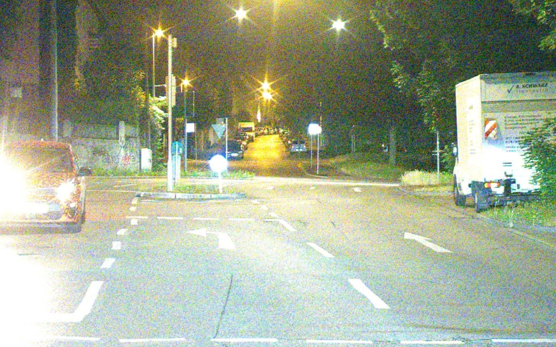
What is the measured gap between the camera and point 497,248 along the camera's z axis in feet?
73.4

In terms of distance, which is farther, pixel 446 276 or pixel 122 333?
pixel 446 276

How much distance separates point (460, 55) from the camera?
46.6m

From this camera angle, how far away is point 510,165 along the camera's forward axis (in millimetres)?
31499

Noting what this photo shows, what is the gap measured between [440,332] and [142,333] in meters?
2.42

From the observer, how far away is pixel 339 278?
1704 centimetres

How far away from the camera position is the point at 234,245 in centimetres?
2188

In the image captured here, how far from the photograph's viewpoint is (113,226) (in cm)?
2597

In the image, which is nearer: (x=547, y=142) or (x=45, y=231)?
(x=45, y=231)

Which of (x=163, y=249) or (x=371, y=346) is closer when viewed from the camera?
(x=371, y=346)

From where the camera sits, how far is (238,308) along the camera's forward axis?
544 inches

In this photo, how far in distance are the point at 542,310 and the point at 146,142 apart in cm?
6107

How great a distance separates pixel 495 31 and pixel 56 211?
21.1 metres

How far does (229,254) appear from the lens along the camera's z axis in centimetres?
2014

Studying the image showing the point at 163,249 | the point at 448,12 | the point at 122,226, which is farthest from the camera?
the point at 448,12

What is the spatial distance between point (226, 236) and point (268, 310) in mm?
10148

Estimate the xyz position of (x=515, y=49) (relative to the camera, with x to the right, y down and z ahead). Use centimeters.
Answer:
(682, -354, 4256)

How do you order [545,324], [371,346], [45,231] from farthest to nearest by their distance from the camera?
1. [45,231]
2. [545,324]
3. [371,346]

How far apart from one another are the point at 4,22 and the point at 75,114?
67.7 ft

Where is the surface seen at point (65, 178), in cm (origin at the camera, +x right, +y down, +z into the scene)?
(-351, 9, 2455)

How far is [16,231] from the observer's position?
24.4 m

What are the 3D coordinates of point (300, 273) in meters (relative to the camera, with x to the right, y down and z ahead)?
(0.27, 1.18, 17.60)

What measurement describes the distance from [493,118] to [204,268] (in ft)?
48.5
